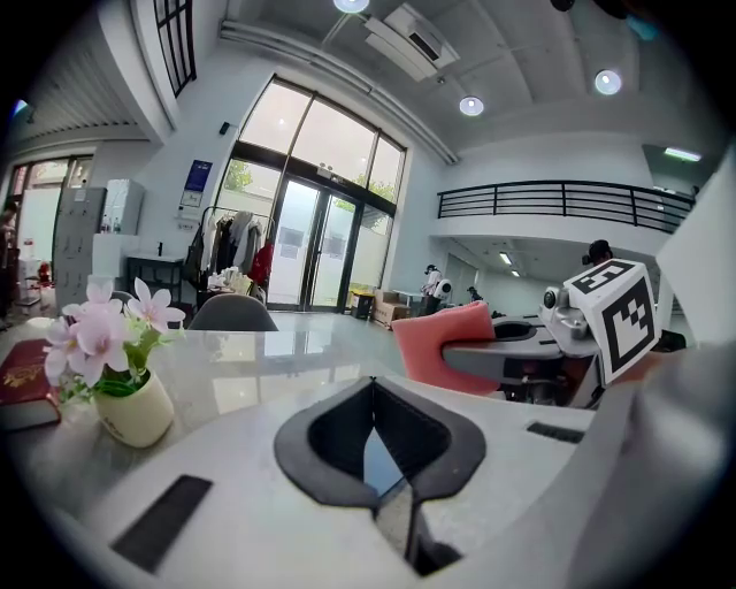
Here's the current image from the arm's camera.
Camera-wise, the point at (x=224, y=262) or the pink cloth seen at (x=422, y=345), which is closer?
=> The pink cloth seen at (x=422, y=345).
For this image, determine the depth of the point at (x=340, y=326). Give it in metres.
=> 2.95 m.
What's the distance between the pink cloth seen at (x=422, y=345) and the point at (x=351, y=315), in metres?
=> 3.55 m.
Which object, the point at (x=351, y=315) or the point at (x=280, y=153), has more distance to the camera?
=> The point at (x=351, y=315).
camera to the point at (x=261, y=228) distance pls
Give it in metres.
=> 2.20 m.
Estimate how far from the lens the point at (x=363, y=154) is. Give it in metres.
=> 3.30 m.
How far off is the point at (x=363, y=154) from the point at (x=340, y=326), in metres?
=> 3.70 m.
